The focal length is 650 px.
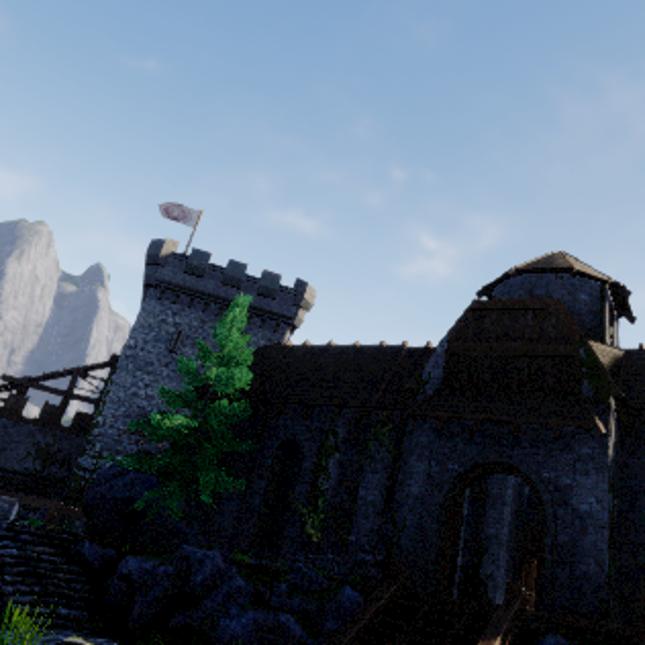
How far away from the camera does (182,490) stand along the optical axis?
81.2 feet

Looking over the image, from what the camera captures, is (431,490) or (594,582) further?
(431,490)

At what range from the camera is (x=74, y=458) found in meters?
45.4

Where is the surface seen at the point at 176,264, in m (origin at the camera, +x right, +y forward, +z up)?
(-9.54, 47.50, 4.25)

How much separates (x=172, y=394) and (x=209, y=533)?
5654mm

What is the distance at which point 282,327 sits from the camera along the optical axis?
159ft

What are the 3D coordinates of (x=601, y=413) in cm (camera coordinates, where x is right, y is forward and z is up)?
(821, 1857, -268)

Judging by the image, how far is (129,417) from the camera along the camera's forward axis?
44711 millimetres

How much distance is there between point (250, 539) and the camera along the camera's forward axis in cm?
2654

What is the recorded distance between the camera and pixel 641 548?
19455 millimetres

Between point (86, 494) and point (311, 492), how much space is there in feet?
25.5

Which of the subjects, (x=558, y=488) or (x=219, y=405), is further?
(x=219, y=405)

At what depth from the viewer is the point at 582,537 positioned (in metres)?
17.7

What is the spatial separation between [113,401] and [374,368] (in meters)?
22.7

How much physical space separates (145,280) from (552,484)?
113ft

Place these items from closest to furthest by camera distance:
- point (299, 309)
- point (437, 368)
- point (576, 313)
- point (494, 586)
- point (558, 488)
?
point (558, 488), point (437, 368), point (576, 313), point (494, 586), point (299, 309)

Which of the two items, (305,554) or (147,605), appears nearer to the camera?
(147,605)

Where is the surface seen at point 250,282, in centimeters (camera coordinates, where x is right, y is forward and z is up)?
(-470, 4838, 303)

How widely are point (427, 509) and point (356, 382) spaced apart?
7.81m

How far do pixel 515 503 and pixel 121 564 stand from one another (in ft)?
55.4

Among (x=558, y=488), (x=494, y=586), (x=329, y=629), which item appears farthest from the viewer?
(x=494, y=586)

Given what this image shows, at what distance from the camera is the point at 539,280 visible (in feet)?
81.2

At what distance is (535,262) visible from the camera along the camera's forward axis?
26.1 metres
